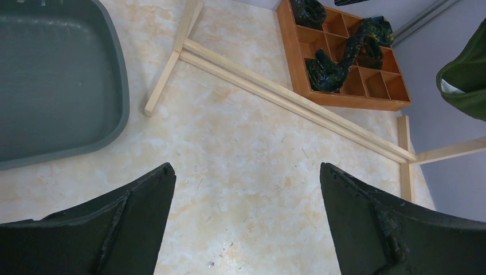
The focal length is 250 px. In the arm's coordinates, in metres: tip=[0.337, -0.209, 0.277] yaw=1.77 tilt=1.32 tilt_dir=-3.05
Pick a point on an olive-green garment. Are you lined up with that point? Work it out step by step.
Olive-green garment: pixel (463, 73)
Spot straight below the gripper: (178, 216)
Error right in the picture ≈ 0.339 m
Error up in the picture ≈ 0.187 m
Picture right, in the arm's axes = (cos(yaw), sin(yaw)) = (cos(1.77), sin(1.77)) = (-0.198, 0.980)
Picture up, in the arm's axes = (-sin(yaw), cos(yaw)) = (-0.980, -0.198)
Move = error right × picture right + error up × picture up = 0.339 × (-0.198, 0.980) + 0.187 × (-0.980, -0.198) = (-0.250, 0.295) m
Target = tip + move = (0.337, -0.209) + (-0.250, 0.295) = (0.087, 0.086) m
Length of the move = √((-0.250)² + 0.295²) = 0.387 m
Lined up (within 0.02 m)? 0.387 ≥ 0.02, so no
